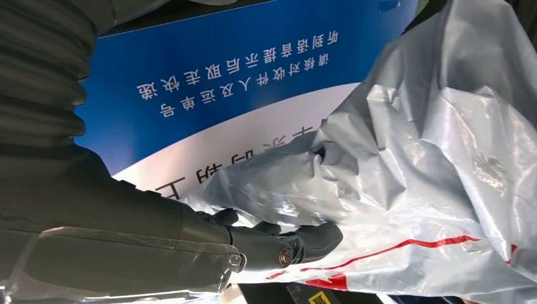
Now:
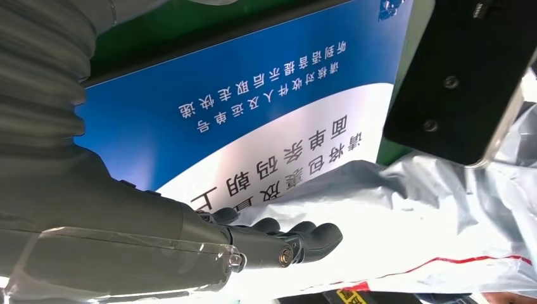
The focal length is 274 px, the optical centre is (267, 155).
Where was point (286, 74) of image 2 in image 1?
[266, 61]
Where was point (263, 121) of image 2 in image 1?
[237, 112]
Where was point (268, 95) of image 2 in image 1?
[245, 83]
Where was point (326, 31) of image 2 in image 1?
[315, 18]
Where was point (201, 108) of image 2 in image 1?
[164, 90]
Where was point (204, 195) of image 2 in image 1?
[171, 184]
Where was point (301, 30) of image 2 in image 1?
[284, 13]
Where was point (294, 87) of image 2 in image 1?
[276, 77]
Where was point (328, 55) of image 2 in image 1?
[316, 45]
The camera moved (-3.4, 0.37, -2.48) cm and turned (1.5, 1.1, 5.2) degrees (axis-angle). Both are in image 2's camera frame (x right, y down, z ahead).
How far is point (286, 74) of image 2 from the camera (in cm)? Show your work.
Same point in image 1: (266, 61)
Lens distortion: small
Corrected for the turn = (266, 61) rotated by (-1.5, -1.1, -5.2) degrees = (253, 70)
Shift in x = 253 − 286 = -33 px
Pixels from centre = 253 − 267 = -14 px
Depth = (focal length × move right − pixels from centre × move ahead) ÷ shift = (274 × (-3.4) − (-14) × (-2.48)) ÷ (-33) = (-931.6 − 34.72) ÷ (-33) = -966.32 ÷ (-33) = 29.3 cm
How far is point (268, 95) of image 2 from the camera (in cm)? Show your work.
Same point in image 1: (245, 83)
Lens distortion: small
Corrected for the turn = (245, 83) rotated by (-1.5, -1.1, -5.2) degrees = (234, 93)
Shift in x = 234 − 268 = -34 px
Pixels from centre = 234 − 267 = -33 px
Depth = (focal length × move right − pixels from centre × move ahead) ÷ shift = (274 × (-3.4) − (-33) × (-2.48)) ÷ (-34) = (-931.6 − 81.84) ÷ (-34) = -1013.44 ÷ (-34) = 29.8 cm
